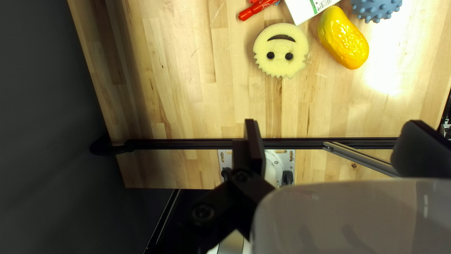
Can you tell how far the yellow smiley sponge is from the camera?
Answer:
about 466 mm
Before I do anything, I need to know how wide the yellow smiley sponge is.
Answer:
about 97 mm
